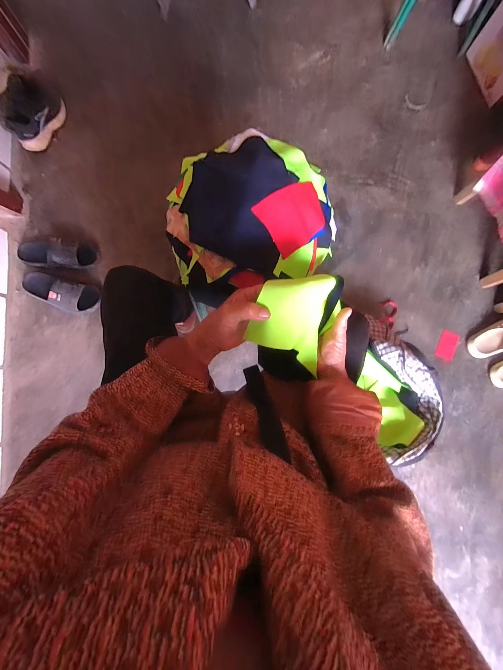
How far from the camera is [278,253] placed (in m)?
0.415

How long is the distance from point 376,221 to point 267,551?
107.2 centimetres

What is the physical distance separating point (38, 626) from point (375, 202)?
119.4 cm

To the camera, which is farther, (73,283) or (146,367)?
(73,283)

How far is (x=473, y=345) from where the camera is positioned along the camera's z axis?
2.806 ft

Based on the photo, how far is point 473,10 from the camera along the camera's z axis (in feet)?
3.232

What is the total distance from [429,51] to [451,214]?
2.419 feet

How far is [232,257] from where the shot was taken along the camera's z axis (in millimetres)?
406

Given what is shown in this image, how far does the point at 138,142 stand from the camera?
3.177 feet

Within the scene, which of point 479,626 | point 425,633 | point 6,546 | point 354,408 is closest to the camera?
point 6,546

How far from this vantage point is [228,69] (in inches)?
41.77

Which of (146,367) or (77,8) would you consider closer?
(146,367)

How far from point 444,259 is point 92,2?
1.873 m

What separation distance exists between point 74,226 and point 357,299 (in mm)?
1091

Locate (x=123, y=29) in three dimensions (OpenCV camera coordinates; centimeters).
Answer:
(-56.8, -136.0, 108.9)

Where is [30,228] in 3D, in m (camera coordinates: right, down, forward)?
(-0.790, -0.381, 0.877)

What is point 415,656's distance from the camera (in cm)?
16.2

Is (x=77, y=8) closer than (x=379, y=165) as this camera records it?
No

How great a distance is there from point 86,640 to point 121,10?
1937mm

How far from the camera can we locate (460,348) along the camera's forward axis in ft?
2.846

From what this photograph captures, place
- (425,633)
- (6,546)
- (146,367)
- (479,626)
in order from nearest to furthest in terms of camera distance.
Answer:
1. (6,546)
2. (425,633)
3. (146,367)
4. (479,626)

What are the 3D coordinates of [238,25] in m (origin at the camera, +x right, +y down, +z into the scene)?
(-0.055, -1.371, 1.083)

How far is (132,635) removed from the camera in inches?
4.45
